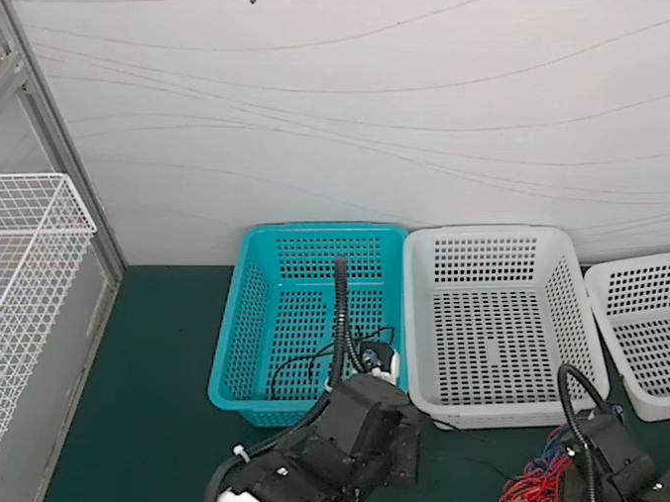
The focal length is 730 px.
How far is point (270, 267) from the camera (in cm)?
118.4
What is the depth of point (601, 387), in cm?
95.6
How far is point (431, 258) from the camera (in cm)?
117.3
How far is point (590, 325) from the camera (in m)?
1.041
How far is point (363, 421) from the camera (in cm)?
59.9
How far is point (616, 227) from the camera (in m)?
1.179
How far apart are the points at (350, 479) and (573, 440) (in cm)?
24.1
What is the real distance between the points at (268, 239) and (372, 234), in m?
0.166
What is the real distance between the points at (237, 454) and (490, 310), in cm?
34.8
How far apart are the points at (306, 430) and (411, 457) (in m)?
0.145
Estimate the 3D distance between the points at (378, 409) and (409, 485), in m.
0.157
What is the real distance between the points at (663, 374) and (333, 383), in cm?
56.9
